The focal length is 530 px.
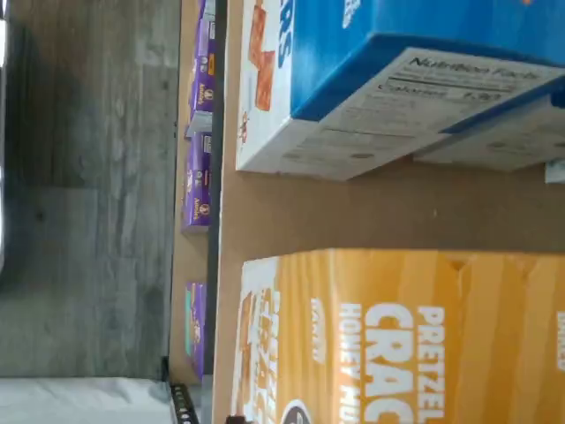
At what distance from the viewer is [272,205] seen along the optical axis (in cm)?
33.3

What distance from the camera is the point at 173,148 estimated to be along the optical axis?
1.044 m

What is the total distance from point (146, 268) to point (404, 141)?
0.851 metres

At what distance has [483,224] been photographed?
373 mm

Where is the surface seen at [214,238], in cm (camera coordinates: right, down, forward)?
(-5.2, 1.1, 36.2)

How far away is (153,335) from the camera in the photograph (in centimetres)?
100.6

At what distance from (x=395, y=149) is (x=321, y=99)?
8.2cm

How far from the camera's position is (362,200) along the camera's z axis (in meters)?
0.350

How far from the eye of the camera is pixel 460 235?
367 mm

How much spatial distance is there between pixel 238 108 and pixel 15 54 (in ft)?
2.759

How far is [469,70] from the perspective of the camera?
0.148 metres

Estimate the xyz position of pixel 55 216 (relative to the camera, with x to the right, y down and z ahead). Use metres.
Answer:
(-0.428, -0.009, 0.977)

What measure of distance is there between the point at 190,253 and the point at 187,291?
85 mm

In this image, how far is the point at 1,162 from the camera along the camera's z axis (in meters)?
0.797

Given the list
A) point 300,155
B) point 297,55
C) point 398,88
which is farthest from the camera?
point 300,155

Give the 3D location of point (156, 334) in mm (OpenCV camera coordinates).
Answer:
(-252, 212, 1008)

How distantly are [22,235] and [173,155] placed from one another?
305 mm

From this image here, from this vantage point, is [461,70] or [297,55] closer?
[461,70]

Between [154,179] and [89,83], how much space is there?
214mm

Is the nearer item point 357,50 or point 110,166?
point 357,50

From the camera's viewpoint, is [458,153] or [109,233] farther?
[109,233]

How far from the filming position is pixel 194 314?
0.821m

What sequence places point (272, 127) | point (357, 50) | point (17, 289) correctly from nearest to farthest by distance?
point (357, 50), point (272, 127), point (17, 289)
